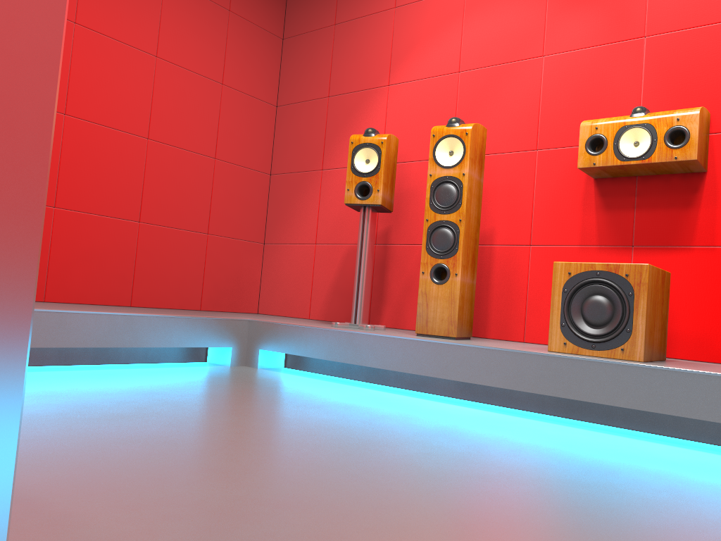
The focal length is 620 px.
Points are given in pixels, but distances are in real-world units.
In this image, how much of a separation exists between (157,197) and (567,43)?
8.10ft

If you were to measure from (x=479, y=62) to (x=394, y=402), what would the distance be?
206 cm

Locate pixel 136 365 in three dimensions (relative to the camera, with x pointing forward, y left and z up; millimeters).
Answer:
(2945, 1054, -450)

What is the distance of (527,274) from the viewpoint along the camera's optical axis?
3215mm

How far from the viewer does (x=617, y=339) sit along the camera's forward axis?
7.63 ft

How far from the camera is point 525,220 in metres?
3.25

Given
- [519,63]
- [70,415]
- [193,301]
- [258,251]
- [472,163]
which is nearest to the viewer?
[70,415]

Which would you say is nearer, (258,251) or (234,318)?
(234,318)

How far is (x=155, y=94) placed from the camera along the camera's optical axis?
374cm

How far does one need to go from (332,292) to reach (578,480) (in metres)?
2.66

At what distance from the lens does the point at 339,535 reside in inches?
39.7

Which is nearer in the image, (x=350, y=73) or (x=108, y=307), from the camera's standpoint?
(x=108, y=307)

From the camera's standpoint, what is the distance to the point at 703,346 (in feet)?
8.82

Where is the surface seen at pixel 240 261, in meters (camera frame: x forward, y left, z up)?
(4.30, 0.83, 0.06)

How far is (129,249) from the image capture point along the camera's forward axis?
364cm

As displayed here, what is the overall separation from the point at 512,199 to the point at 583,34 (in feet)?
2.92

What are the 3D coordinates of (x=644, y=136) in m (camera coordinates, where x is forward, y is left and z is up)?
(2.71, -1.23, 0.58)

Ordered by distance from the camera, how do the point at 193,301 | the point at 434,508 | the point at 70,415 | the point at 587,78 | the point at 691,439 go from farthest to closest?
the point at 193,301 > the point at 587,78 > the point at 691,439 > the point at 70,415 > the point at 434,508

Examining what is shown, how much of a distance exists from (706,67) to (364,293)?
1.90 metres

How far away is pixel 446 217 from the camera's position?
2909 millimetres

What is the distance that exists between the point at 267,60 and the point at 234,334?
2.18 m

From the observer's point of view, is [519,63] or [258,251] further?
[258,251]

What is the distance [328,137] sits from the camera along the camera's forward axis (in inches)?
164
